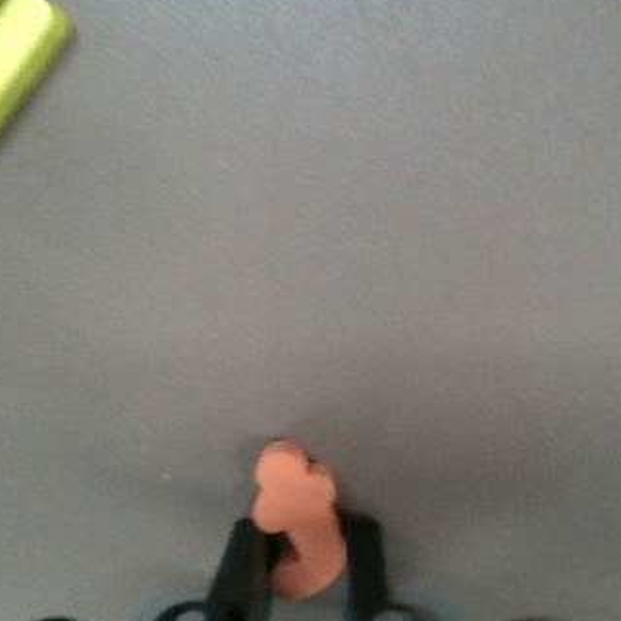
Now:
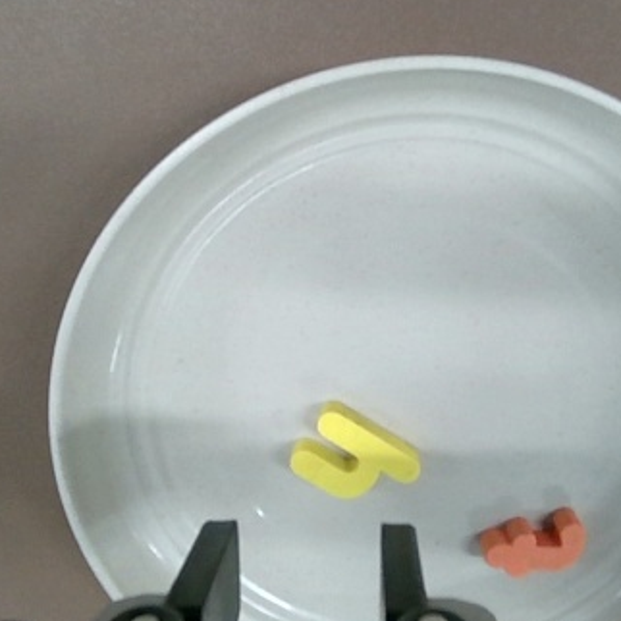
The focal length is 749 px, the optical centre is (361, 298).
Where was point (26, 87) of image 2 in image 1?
out of view
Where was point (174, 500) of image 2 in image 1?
out of view
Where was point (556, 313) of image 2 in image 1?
out of view
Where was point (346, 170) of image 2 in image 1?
out of view
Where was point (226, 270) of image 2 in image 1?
out of view
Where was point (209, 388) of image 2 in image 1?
out of view
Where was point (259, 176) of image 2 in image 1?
out of view
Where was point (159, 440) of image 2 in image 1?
out of view
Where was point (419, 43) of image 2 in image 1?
out of view
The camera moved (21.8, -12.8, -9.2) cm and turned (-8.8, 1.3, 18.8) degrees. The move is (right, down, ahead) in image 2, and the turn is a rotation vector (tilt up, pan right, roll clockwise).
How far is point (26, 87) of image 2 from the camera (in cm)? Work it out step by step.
Match in image 1: out of view, so can't triangulate
Depth by eye ~ 19.7 cm
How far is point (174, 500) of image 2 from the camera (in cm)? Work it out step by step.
Match in image 1: out of view, so can't triangulate
Depth by eye ~ 21.9 cm
